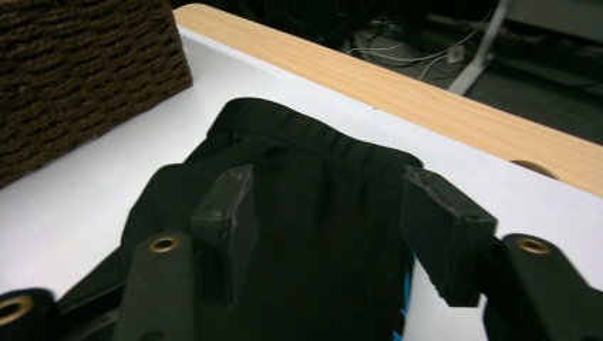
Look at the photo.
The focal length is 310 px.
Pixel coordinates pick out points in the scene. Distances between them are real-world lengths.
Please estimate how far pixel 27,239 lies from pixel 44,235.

0.011 metres

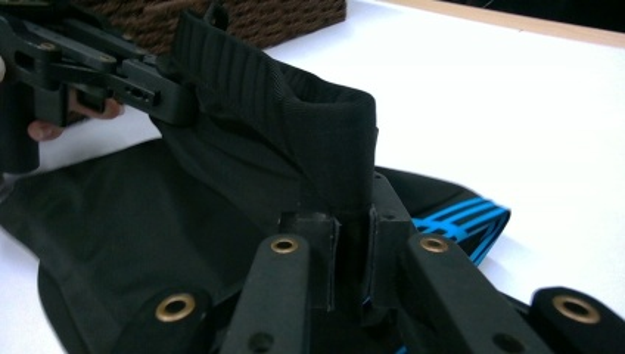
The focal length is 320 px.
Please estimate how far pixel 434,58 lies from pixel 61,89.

0.293 metres

